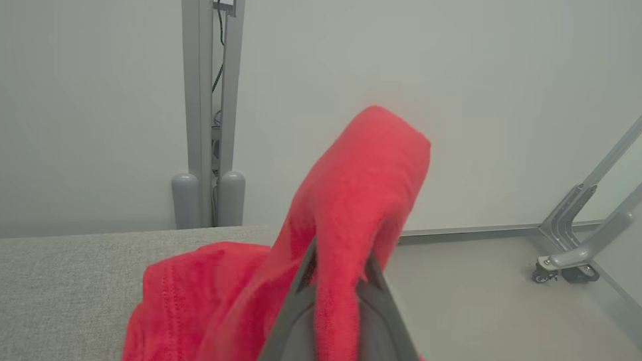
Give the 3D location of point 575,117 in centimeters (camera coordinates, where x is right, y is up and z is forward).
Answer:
(47.0, 11.7, 59.2)

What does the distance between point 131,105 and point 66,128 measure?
8.7 cm

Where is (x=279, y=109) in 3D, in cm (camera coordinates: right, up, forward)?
(-5.9, 9.9, 48.2)

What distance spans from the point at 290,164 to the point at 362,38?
212 mm

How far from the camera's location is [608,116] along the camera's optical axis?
0.606 metres

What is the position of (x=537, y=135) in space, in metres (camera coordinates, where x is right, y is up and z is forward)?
(0.403, 0.085, 0.601)

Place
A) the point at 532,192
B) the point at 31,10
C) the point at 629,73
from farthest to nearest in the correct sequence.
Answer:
the point at 532,192 > the point at 629,73 > the point at 31,10

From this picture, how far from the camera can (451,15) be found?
0.449 m

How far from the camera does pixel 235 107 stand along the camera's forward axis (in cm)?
46.6

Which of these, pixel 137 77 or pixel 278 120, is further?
pixel 278 120

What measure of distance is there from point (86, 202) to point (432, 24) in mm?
556

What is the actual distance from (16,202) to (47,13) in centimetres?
27.7

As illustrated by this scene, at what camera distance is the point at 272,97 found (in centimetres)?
46.9

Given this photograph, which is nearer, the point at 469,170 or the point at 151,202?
the point at 151,202

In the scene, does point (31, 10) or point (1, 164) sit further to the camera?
point (1, 164)

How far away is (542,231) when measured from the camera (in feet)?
2.612

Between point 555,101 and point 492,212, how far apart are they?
0.847 feet

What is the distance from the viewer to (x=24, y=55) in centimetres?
37.7

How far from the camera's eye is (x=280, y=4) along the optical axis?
0.406 metres

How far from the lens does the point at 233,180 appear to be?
1.712 feet

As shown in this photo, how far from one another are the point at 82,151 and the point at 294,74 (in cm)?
30.2

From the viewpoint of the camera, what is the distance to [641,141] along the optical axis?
0.665 meters

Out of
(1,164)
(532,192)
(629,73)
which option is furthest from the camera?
(532,192)
